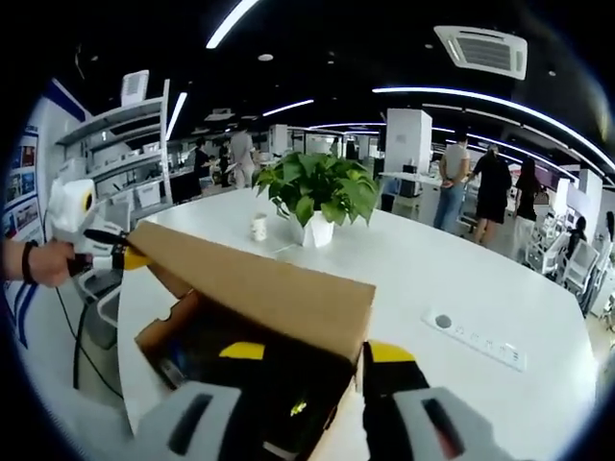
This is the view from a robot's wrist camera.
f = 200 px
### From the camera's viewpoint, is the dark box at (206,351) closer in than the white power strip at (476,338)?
yes

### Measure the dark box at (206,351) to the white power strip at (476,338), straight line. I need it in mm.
511 millimetres

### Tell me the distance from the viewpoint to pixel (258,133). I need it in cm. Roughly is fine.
556 centimetres

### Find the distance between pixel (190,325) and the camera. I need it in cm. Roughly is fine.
29 centimetres

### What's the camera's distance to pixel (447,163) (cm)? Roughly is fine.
201 centimetres

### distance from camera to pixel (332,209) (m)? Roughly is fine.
0.52 metres

